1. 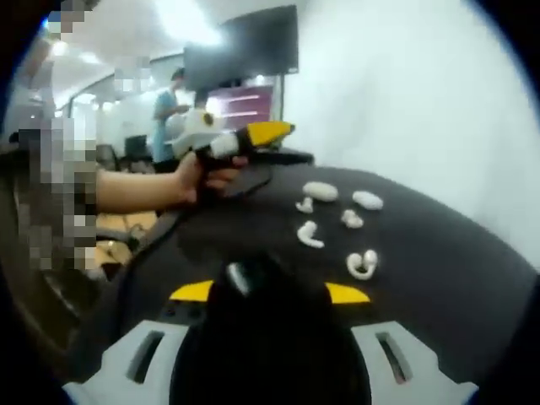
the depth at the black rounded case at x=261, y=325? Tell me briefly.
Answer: 7.6 centimeters from the camera.
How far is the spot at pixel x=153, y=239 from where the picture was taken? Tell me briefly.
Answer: The camera is 16.9 centimeters from the spot at pixel x=153, y=239.
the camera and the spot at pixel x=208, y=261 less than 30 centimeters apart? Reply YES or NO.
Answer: YES.
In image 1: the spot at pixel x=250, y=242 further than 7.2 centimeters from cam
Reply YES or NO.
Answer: YES.
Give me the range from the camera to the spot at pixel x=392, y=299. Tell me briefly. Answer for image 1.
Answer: Its depth is about 10.0 centimeters.
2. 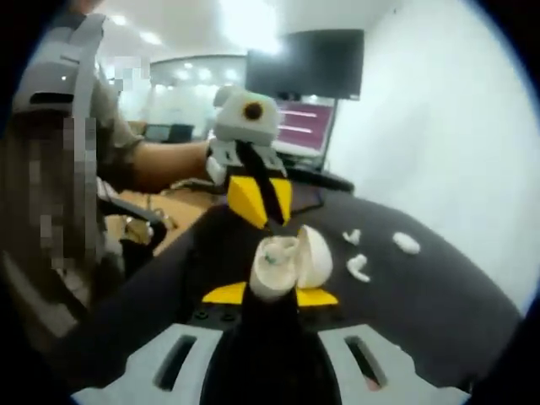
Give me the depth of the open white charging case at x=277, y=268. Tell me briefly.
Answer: About 10.1 centimeters.
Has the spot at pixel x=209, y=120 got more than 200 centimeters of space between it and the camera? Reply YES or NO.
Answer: YES.
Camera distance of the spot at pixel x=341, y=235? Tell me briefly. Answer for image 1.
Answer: It's roughly 19.6 centimeters from the lens.
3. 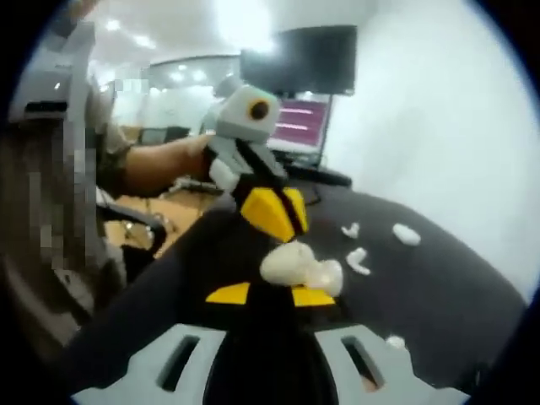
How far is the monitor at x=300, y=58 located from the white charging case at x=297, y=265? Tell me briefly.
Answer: About 85.9 centimeters apart.
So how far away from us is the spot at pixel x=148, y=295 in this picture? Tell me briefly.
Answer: Somewhere near 9.0 centimeters.
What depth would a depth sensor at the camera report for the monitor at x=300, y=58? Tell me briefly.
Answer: 60.3 centimeters.
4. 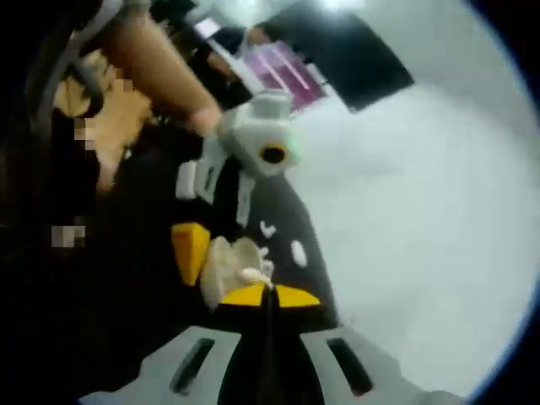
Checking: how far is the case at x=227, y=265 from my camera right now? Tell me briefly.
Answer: 14.3 centimeters, roughly.
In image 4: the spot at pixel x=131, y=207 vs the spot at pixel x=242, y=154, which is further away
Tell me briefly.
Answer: It's the spot at pixel x=242, y=154.
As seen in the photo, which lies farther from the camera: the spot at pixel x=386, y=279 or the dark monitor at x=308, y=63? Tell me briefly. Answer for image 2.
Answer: It would be the dark monitor at x=308, y=63.
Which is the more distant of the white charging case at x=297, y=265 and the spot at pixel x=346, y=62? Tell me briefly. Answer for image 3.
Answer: That would be the spot at pixel x=346, y=62.
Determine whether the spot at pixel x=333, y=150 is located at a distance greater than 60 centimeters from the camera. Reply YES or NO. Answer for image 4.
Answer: YES.
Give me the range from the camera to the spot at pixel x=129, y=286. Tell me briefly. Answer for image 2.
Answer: Around 8.8 centimeters.
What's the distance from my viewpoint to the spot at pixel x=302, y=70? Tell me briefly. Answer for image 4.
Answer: Close to 61.7 centimeters.
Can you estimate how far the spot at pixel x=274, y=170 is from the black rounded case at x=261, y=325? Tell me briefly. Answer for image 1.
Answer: ~52.9 centimeters
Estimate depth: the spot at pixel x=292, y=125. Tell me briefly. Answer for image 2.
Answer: The depth is 77.0 centimeters.
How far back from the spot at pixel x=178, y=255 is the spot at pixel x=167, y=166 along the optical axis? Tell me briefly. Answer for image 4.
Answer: 5.1 centimeters.
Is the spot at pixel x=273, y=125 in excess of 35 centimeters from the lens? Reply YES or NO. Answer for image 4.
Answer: NO.
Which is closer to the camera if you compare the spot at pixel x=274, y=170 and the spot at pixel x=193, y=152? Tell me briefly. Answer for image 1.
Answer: I'd say the spot at pixel x=193, y=152.
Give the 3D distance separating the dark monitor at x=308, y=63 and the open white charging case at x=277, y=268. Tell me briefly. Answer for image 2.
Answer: My estimate is 84.8 centimeters.
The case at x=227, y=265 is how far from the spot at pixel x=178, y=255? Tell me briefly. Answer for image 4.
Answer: 4.3 centimeters or so.
